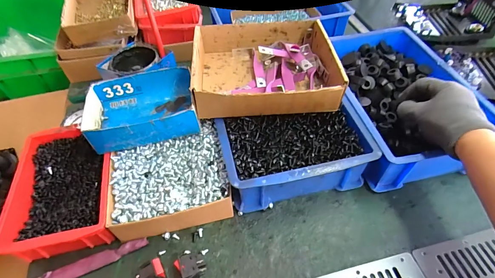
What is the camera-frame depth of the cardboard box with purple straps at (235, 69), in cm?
46.3
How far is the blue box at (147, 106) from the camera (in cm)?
44.9
